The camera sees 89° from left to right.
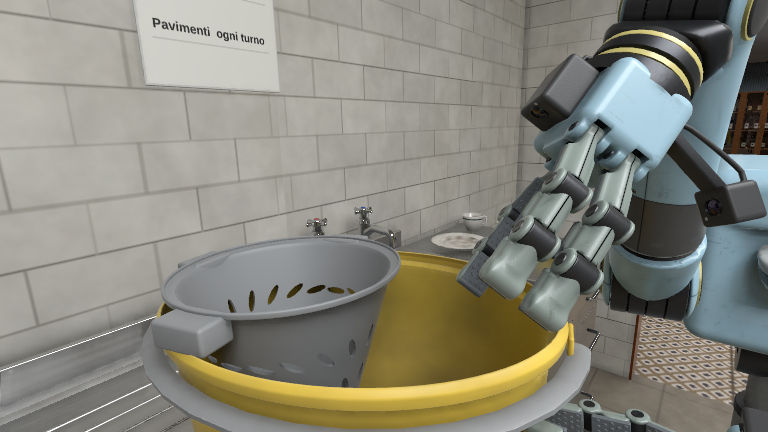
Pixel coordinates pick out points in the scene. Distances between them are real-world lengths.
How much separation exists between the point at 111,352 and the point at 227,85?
1.916ft

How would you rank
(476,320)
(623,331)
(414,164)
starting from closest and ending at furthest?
1. (476,320)
2. (414,164)
3. (623,331)

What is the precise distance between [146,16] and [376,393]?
2.707ft

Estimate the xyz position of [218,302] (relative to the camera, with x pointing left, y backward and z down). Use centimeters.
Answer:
(17.7, -42.0, 9.2)

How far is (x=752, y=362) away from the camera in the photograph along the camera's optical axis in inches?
26.78

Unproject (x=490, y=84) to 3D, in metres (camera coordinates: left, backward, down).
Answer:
(-0.501, -1.852, -0.619)

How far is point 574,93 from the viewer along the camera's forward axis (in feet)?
0.751

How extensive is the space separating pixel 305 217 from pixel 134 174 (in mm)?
435

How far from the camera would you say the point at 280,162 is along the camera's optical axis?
1008mm

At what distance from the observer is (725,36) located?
0.222m

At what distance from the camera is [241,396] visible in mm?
258

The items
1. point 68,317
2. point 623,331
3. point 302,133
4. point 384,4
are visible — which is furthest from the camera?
point 623,331

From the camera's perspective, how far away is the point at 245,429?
0.776 ft

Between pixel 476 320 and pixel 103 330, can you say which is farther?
pixel 103 330

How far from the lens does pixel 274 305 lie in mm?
471

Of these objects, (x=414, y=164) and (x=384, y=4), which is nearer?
(x=384, y=4)

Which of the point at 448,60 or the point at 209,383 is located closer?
the point at 209,383

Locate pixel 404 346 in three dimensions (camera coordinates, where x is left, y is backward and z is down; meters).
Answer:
(-0.026, -0.498, 0.165)

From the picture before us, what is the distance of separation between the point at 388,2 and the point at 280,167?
0.661 meters

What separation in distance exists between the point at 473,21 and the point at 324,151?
1.001 m

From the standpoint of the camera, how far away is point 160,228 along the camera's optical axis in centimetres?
80.5

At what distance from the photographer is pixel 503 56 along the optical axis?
192.1 cm
